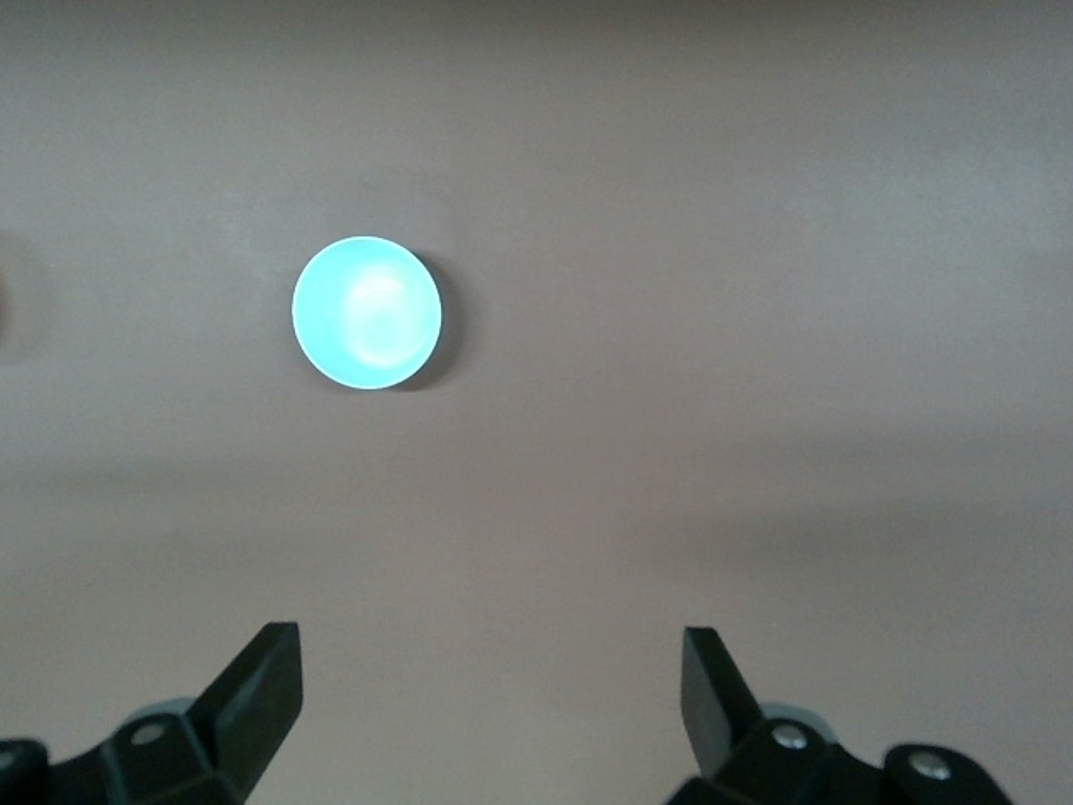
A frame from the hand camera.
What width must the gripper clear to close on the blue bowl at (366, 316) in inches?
4.7 inches
